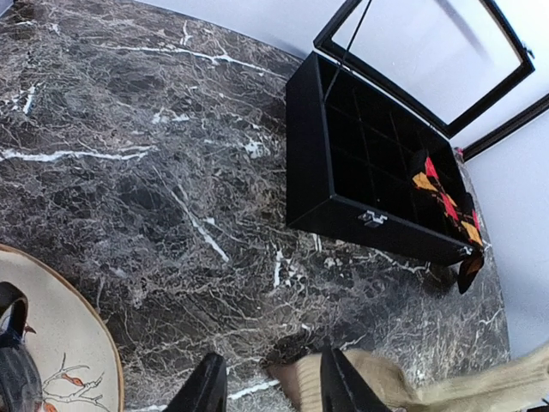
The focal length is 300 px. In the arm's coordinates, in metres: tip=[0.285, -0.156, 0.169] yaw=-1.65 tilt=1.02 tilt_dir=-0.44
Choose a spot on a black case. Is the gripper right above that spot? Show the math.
Black case: pixel (353, 139)
Spot straight below the gripper: (174, 354)
Offset right in the picture ≈ 0.196 m
Offset up in the picture ≈ 0.268 m
Picture right, in the arm's axes = (cos(yaw), sin(yaw)) = (cos(-1.65), sin(-1.65)) = (-0.079, -0.997)
Picture up, in the arm's axes = (-sin(yaw), cos(yaw)) = (0.997, -0.079)
Move = offset right × picture right + offset up × picture up = 0.196 × (-0.079, -0.997) + 0.268 × (0.997, -0.079) = (0.252, -0.217) m
Target = tip + move = (0.285, -0.156) + (0.252, -0.217) = (0.537, -0.373) m
Distance to move = √(0.252² + (-0.217)²) = 0.333 m
Lined up (within 0.02 m)? 0.333 ≥ 0.02, so no
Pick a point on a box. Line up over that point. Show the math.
Box: pixel (353, 158)
Spot straight below the gripper: (174, 354)
Offset right in the picture ≈ 0.170 m
Offset up in the picture ≈ 0.216 m
Picture right, in the arm's axes = (cos(yaw), sin(yaw)) = (cos(-1.65), sin(-1.65)) = (-0.079, -0.997)
Picture up, in the arm's axes = (-sin(yaw), cos(yaw)) = (0.997, -0.079)
Move = offset right × picture right + offset up × picture up = 0.170 × (-0.079, -0.997) + 0.216 × (0.997, -0.079) = (0.202, -0.187) m
Target = tip + move = (0.285, -0.156) + (0.202, -0.187) = (0.487, -0.343) m
Distance to move = √(0.202² + (-0.187)²) = 0.275 m
Lined up before the move (within 0.02 m)? 0.275 ≥ 0.02, so no
